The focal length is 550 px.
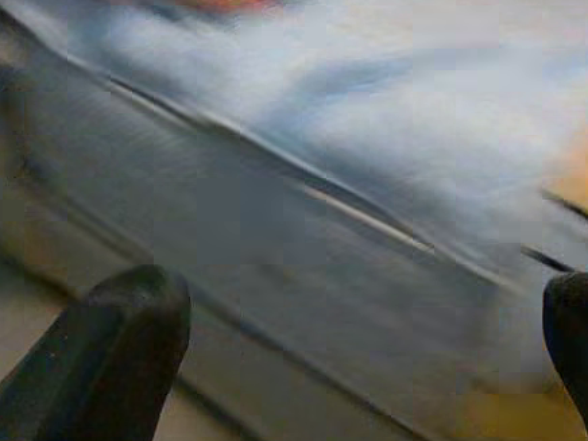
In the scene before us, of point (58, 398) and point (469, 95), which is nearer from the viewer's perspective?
point (58, 398)

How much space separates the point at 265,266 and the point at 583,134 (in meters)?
0.330

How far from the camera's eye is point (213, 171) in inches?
23.06

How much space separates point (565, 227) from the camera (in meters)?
0.396

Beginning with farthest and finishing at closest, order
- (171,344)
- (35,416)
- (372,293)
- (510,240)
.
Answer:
(372,293), (510,240), (171,344), (35,416)

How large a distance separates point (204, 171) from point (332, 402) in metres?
0.289

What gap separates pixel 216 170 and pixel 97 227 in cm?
32.4

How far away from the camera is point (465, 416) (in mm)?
485

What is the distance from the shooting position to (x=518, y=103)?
1.656 ft

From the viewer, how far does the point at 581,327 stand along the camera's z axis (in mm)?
87

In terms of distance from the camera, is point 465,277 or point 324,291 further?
point 324,291

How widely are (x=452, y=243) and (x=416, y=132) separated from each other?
0.104 metres

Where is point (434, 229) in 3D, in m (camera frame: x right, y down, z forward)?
(0.117, 0.008, 0.451)

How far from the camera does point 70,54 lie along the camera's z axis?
696 millimetres

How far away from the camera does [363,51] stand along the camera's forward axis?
1.929 feet

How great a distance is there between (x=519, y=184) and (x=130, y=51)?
46.0 centimetres

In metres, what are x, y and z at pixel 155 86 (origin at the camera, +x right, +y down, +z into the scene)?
(-0.154, -0.149, 0.627)

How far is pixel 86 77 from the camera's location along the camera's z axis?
2.268 ft

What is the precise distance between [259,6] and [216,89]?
6.61 inches

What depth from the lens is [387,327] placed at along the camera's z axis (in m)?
0.509

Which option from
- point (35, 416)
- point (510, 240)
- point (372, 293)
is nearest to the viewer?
point (35, 416)

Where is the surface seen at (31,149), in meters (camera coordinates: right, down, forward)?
(-0.401, -0.109, 0.867)

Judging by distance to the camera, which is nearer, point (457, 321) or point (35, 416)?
point (35, 416)
